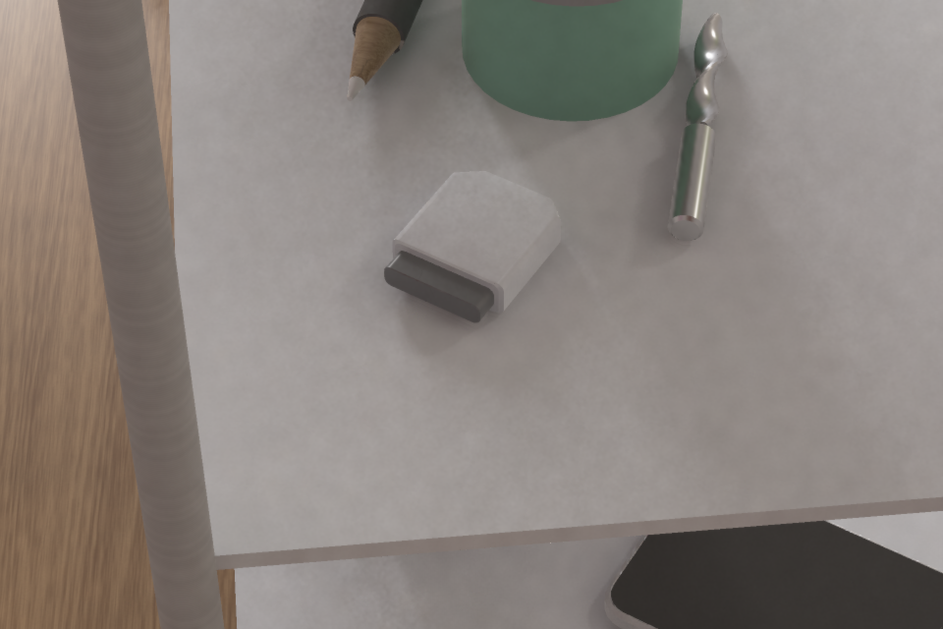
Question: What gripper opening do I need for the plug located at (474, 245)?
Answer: From the image, the width of the plug located at (474, 245) is estimated at 3.4 centimeters.

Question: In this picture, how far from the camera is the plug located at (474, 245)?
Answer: The plug located at (474, 245) has a depth from the camera of 60.9 centimeters.

